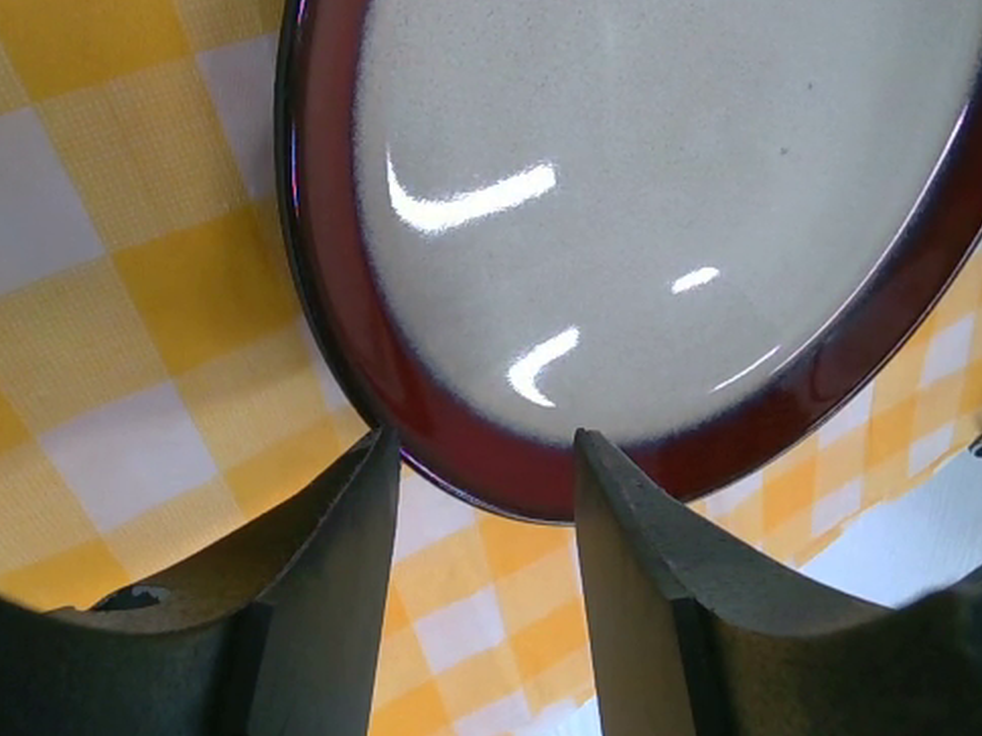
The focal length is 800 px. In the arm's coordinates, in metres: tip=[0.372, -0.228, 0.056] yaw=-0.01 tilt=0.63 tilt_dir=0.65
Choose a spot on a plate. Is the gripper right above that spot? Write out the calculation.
Plate: at (652, 138)
Going straight down, the gripper lands at: (427, 387)
Gap right in the picture: about 0.055 m
Gap up in the picture: about 0.046 m
Picture right, in the arm's axes = (cos(yaw), sin(yaw)) = (cos(-0.01), sin(-0.01)) = (1.000, -0.010)
Picture up, in the arm's axes = (-sin(yaw), cos(yaw)) = (0.010, 1.000)
Move = gap right * picture right + gap up * picture up = 0.055 * (1.000, -0.010) + 0.046 * (0.010, 1.000) = (0.055, 0.045) m
Target = tip + move = (0.372, -0.228) + (0.055, 0.045) = (0.427, -0.183) m
Length of the move = sqrt(0.055^2 + 0.045^2) = 0.071 m
Lined up (within 0.02 m)? 0.071 >= 0.02, so no
